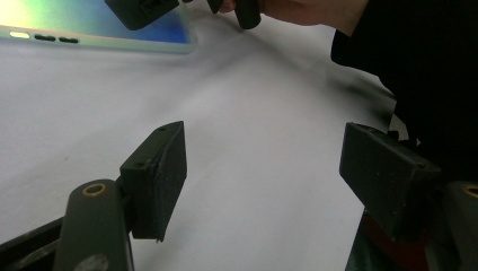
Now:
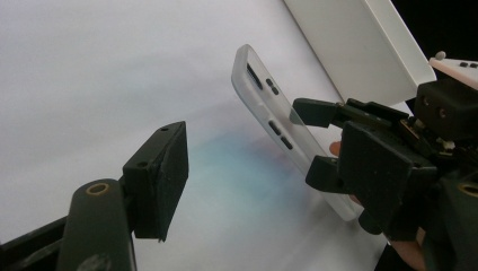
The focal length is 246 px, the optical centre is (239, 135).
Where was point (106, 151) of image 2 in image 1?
[71, 62]
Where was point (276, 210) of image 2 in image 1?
[266, 102]
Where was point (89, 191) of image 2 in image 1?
on the gripper
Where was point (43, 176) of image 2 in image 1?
[8, 85]
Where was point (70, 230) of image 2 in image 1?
on the gripper
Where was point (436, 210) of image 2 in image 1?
on the gripper
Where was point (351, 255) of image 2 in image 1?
hidden
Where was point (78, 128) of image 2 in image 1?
[35, 43]
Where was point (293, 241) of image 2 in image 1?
[292, 126]
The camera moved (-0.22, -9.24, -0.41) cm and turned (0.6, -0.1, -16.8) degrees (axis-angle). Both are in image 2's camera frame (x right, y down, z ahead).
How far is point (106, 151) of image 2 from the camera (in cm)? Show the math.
Same point in image 1: (71, 62)
Lens distortion: small
Without the rotation = (71, 62) rotated by (-0.6, 0.1, 16.8) degrees = (100, 20)
Parallax in y = 20 - 151 = -131 px
Pixels from centre = 20 - 135 = -115 px
Depth = (focal length × move down - pixels from centre × move ahead) / parallax = (246 × (-9.24) - (-115) × (-0.41)) / (-131) = (-2273.04 - 47.15) / (-131) = -2320.19 / (-131) = 17.7 cm
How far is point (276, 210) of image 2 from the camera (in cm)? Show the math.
Same point in image 1: (266, 102)
Lens distortion: small
Without the rotation = (266, 102) rotated by (-0.6, 0.1, 16.8) degrees = (274, 114)
Parallax in y = 114 - 210 = -96 px
Pixels from centre = 114 - 135 = -21 px
Depth = (focal length × move down - pixels from centre × move ahead) / parallax = (246 × (-9.24) - (-21) × (-0.41)) / (-96) = (-2273.04 - 8.61) / (-96) = -2281.65 / (-96) = 23.8 cm
